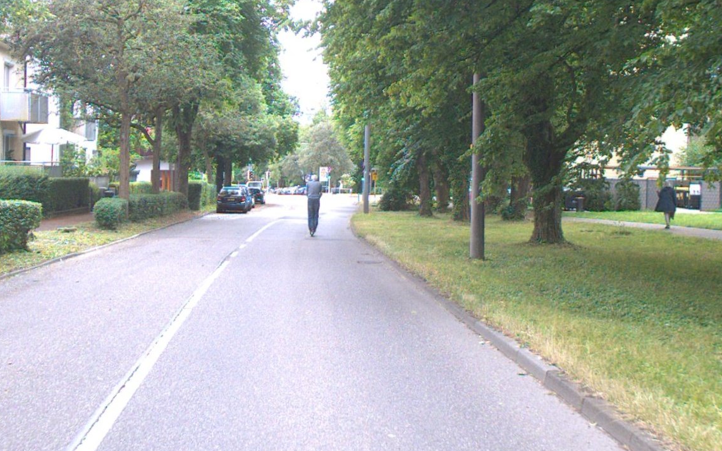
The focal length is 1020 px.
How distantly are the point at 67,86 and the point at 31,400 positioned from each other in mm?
25385

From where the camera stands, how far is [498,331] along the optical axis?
10.4 m

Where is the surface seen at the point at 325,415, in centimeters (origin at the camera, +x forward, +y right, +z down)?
(699, -24, 123)

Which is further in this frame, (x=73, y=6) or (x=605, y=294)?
(x=73, y=6)

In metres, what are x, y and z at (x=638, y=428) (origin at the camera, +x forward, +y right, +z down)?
(6.47, 1.71, 1.19)

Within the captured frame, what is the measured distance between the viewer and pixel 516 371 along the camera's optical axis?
8.76 m

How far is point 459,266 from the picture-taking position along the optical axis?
17.8m

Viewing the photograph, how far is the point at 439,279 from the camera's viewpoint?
601 inches

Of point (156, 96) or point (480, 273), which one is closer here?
point (480, 273)

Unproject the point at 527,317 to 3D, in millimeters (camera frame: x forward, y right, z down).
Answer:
(10988, 1761, 924)

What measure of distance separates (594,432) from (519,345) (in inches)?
114

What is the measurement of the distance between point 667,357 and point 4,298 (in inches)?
344

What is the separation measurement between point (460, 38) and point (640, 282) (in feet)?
15.1

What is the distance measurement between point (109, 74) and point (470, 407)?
2730cm

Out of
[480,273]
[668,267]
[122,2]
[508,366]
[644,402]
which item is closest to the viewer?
[644,402]

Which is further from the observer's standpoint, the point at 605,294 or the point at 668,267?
the point at 668,267

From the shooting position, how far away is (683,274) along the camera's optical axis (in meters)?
18.1

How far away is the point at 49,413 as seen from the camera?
266 inches

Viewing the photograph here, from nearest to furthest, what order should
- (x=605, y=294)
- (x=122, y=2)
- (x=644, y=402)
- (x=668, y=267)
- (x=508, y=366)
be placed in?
(x=644, y=402) < (x=508, y=366) < (x=605, y=294) < (x=668, y=267) < (x=122, y=2)

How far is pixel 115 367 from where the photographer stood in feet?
28.0

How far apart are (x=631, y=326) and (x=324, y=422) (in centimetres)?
458

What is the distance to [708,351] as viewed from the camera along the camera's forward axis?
29.9ft

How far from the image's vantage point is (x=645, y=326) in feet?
34.3
